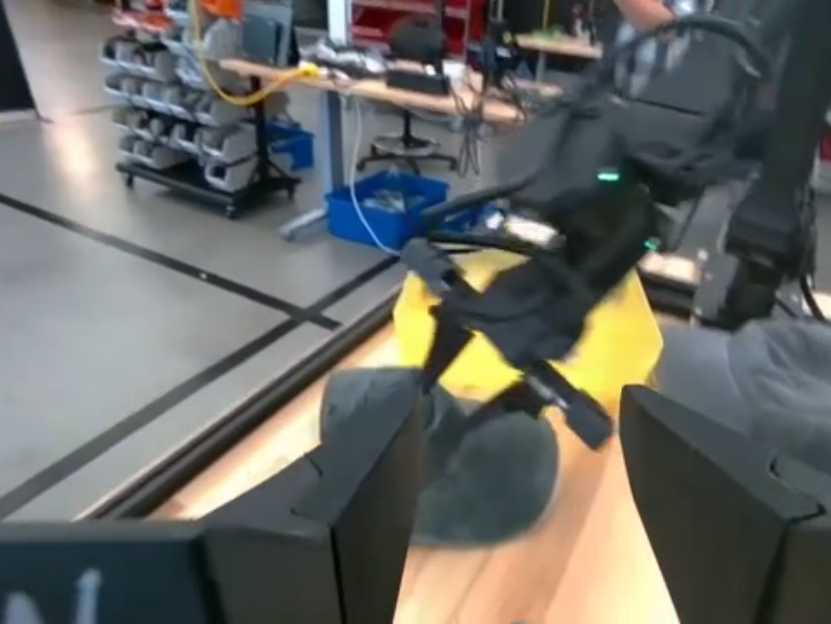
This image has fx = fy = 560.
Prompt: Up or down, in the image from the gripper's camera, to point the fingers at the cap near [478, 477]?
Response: down

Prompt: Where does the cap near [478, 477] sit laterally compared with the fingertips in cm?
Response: 0.8cm to the left

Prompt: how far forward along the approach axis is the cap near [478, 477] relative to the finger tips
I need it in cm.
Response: 25.1cm

